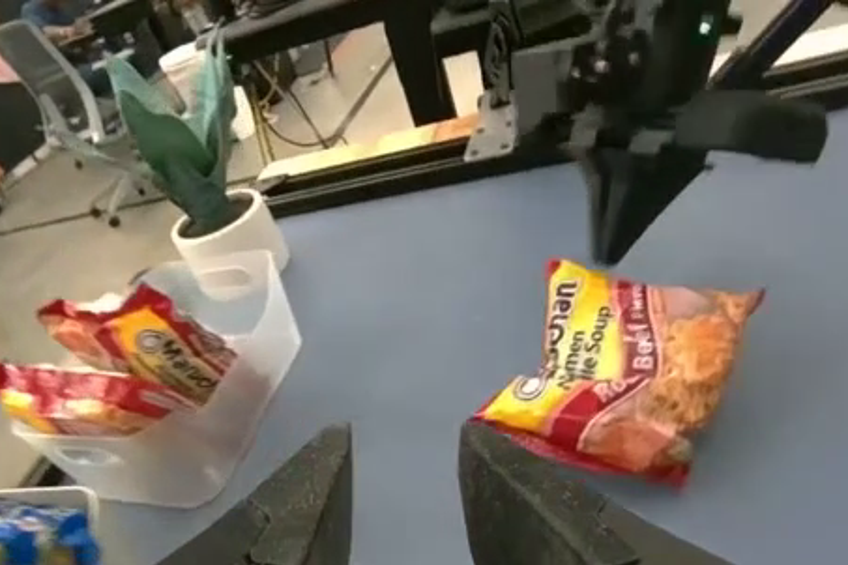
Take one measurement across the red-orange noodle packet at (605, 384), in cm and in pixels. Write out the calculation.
Physical size ≈ 10.4 cm
Opposite edges: (573, 461), (649, 284)
Size in pixels = √((649 − 573)² + (461 − 284)²) = 193 px
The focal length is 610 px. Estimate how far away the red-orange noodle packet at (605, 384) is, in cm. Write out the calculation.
Depth = focal length × physical size / size in pixels = 610 × 10.4 / 193 = 32.9 cm
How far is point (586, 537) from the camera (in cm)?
6.5
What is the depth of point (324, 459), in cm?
8.8
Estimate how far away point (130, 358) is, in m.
0.402
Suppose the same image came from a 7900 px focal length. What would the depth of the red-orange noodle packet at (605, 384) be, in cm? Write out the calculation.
Depth = focal length × physical size / size in pixels = 7900 × 10.4 / 193 = 425.7 cm
